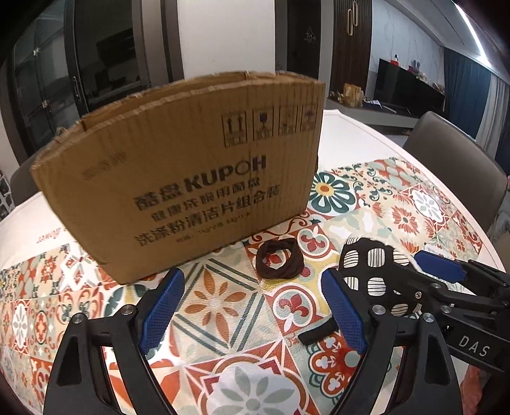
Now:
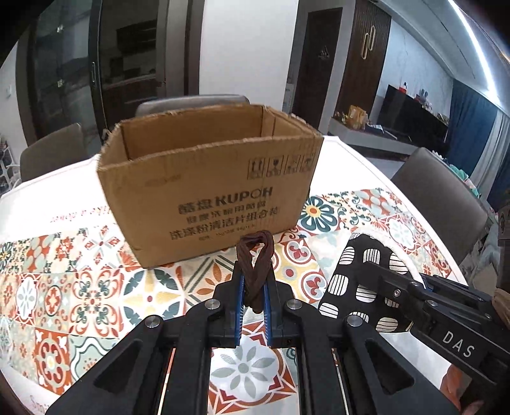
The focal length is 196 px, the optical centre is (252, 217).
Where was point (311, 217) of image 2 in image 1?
[323, 197]
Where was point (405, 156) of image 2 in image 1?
[407, 129]
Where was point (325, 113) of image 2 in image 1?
hidden
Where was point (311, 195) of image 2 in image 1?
[320, 170]
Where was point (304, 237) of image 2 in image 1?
[318, 222]
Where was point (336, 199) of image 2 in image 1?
[349, 173]
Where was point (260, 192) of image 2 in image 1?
[249, 165]
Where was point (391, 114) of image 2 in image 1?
[386, 88]
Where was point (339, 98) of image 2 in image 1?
[332, 78]
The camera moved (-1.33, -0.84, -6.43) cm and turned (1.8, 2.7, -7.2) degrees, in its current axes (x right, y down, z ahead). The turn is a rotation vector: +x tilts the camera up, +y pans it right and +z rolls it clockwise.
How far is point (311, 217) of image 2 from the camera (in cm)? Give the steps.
Same point in image 1: (323, 197)
Lens distortion: small
With the camera's turn undone = (323, 197) rotated by (-1.8, -2.7, 7.2) degrees = (314, 212)
Disparity in y = 212 - 217 = -5 px, too small to triangulate
Depth ≈ 32.4 cm
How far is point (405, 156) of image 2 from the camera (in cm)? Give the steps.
Same point in image 1: (407, 129)
Lens distortion: too large to triangulate
Depth ≈ 251.8 cm
